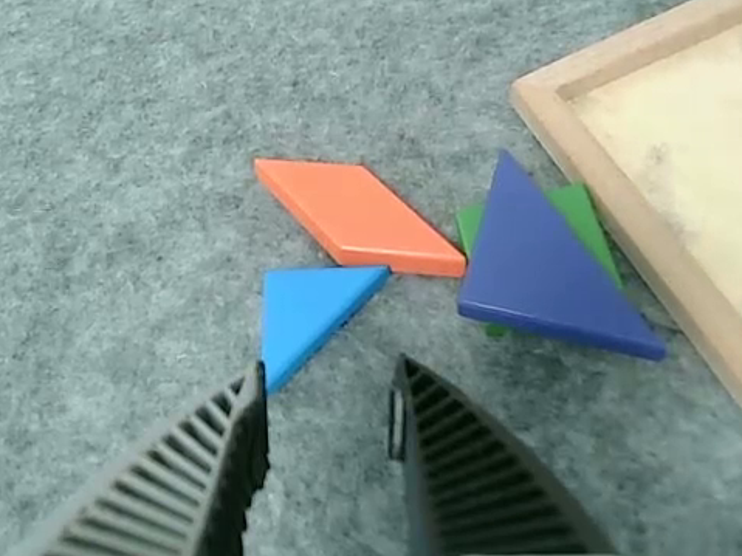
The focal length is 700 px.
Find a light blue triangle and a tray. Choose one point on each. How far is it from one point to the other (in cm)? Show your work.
Light blue triangle: pixel (309, 313), depth: about 17.9 cm
Tray: pixel (668, 36), depth: about 19.9 cm
Gap in the image plane: about 12.6 cm
Depth gap = 19.9 - 17.9 = 2.0 cm
Total distance = sqrt(gap in the image plane^2 + depth gap^2) = sqrt(12.6^2 + 2.0^2) = 12.8 cm
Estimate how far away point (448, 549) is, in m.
0.08
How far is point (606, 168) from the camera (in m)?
0.19
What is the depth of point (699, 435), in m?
0.16
